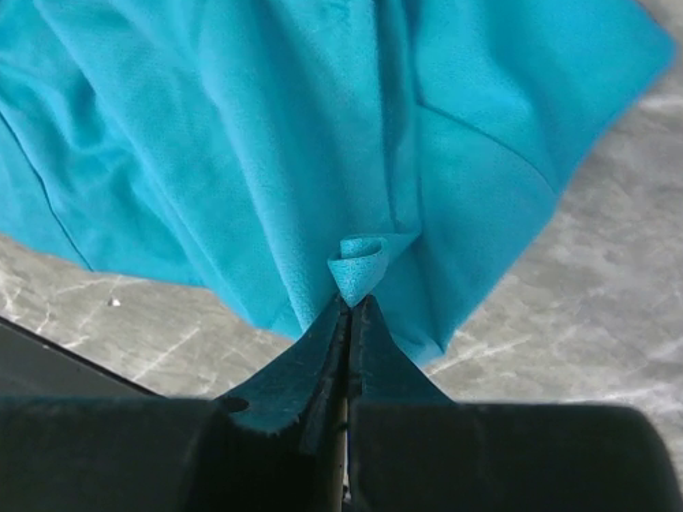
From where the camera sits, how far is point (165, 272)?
0.981ft

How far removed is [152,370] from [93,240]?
114mm

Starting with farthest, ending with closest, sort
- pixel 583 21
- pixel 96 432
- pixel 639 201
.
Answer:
pixel 639 201 → pixel 583 21 → pixel 96 432

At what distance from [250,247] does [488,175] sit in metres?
0.11

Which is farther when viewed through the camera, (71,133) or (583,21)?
(71,133)

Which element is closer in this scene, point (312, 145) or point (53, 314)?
point (312, 145)

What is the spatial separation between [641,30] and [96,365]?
1.250 ft

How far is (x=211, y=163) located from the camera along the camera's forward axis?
9.02 inches

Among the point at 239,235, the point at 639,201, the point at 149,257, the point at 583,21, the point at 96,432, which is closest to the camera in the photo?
the point at 96,432

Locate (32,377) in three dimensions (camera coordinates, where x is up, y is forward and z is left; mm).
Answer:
(-91, 418, 233)

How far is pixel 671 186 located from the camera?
0.649ft

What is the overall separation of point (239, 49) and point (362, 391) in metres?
0.14

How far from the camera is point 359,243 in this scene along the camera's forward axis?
164 mm

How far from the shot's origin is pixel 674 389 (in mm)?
252

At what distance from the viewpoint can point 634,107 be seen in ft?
0.61

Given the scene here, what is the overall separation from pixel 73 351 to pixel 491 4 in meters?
0.35

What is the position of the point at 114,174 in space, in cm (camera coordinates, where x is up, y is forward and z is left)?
(4.0, 26.7, 11.1)

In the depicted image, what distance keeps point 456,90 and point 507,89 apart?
0.058ft

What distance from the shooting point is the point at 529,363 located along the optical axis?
269 mm

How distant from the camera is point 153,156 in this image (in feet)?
0.76

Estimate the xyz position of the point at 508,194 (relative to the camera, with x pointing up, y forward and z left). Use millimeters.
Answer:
(23, 196, -62)

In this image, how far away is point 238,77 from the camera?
18.3 cm
